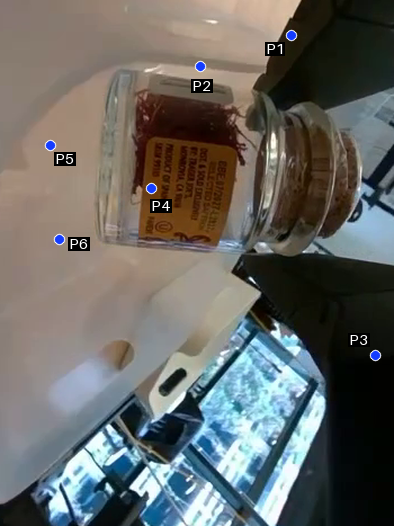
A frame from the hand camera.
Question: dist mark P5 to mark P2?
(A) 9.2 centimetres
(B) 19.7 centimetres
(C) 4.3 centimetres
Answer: A

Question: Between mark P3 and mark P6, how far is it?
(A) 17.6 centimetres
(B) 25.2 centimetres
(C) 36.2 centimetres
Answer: A

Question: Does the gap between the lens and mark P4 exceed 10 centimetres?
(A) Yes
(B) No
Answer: B

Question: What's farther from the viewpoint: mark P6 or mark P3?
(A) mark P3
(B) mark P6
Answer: B

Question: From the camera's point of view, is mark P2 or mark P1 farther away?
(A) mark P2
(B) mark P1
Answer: A

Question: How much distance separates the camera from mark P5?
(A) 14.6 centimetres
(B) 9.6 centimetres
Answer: A

